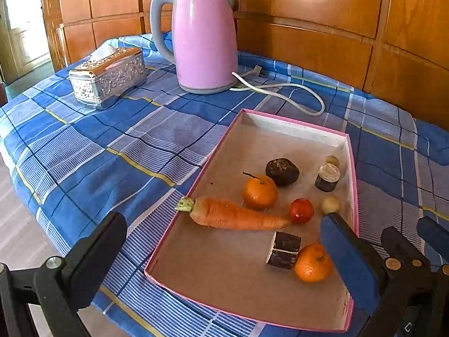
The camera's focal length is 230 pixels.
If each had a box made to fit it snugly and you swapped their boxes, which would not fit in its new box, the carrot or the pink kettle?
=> the pink kettle
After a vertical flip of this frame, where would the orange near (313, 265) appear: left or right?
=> right
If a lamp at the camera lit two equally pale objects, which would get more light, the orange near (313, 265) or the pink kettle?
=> the orange
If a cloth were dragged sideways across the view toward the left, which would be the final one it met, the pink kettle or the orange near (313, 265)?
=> the pink kettle
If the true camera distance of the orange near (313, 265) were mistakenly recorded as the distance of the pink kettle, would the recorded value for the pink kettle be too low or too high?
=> too low
